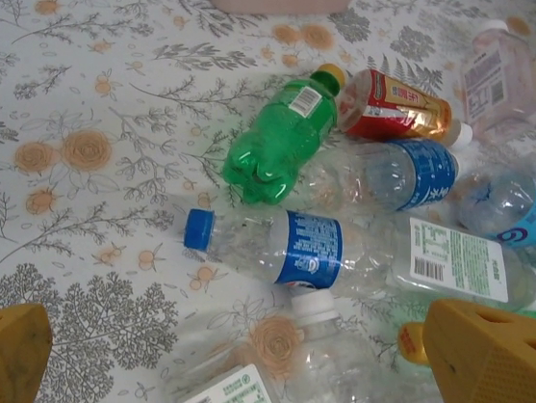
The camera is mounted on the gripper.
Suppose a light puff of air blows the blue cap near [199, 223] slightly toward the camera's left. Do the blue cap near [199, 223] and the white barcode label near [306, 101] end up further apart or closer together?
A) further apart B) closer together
A
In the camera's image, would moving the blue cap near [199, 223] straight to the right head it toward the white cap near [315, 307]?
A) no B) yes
B
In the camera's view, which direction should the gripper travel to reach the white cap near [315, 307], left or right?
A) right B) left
A
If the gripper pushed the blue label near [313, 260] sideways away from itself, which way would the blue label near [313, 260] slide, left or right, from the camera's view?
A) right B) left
A
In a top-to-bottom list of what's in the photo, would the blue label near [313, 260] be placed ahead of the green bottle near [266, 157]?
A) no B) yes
A
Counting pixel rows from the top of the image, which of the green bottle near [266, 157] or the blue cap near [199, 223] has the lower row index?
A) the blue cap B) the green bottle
B
